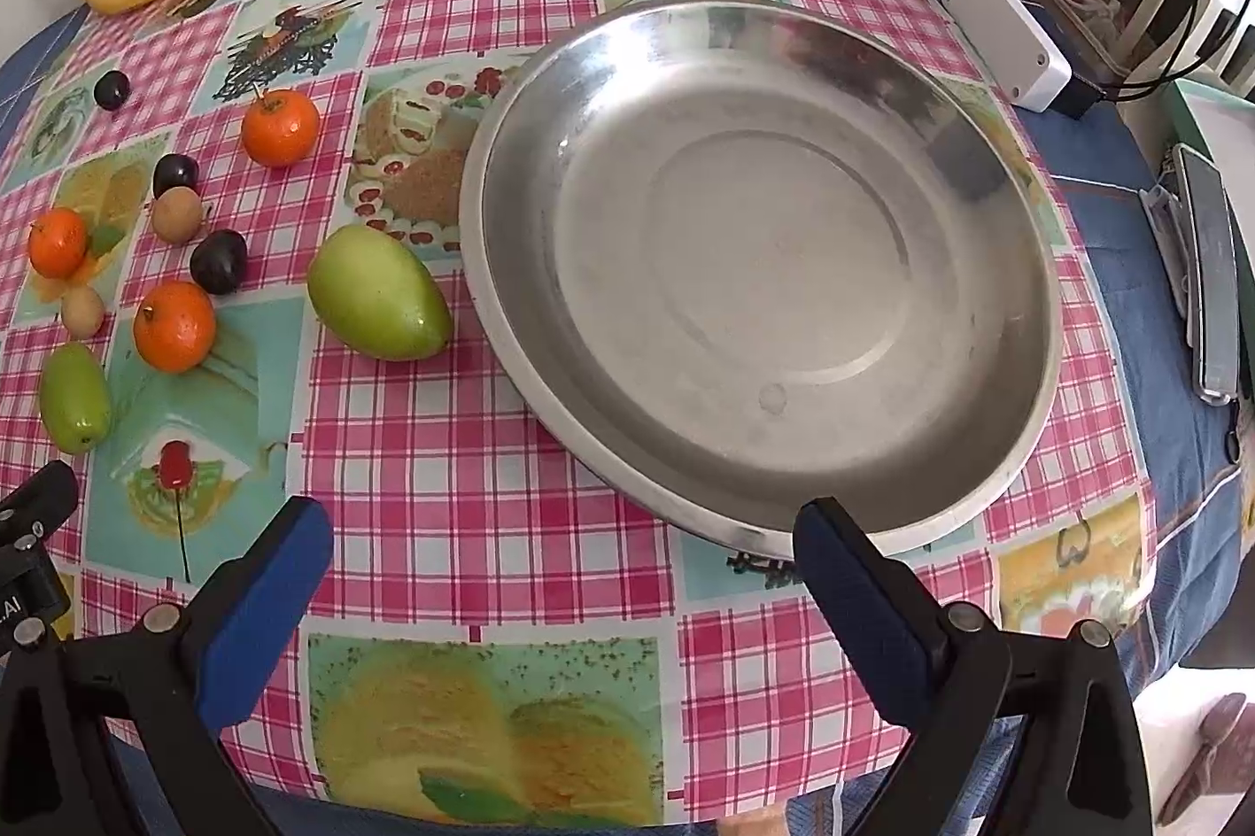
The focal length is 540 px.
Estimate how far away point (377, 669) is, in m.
0.144
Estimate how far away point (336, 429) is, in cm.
17.7
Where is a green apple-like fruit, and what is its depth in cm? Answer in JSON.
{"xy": [367, 286], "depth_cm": 15.7}
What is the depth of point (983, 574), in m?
0.141
